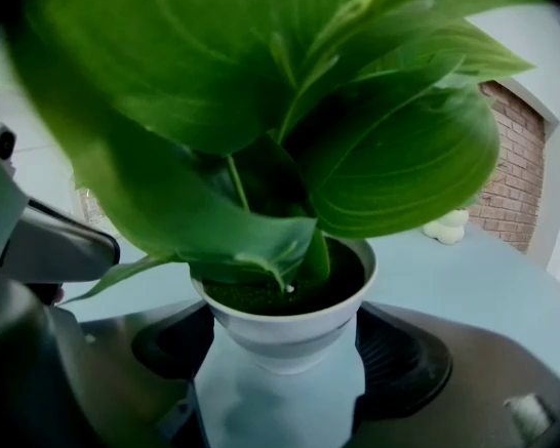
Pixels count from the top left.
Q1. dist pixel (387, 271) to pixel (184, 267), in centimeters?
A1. approx. 32.5 cm

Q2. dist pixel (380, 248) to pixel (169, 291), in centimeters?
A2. approx. 35.2 cm

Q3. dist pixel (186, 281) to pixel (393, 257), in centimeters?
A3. approx. 33.3 cm

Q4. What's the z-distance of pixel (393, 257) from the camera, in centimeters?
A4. approx. 22.4 cm

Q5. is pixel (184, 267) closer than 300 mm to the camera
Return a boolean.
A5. true

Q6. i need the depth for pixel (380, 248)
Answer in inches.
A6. approx. 10.1 in

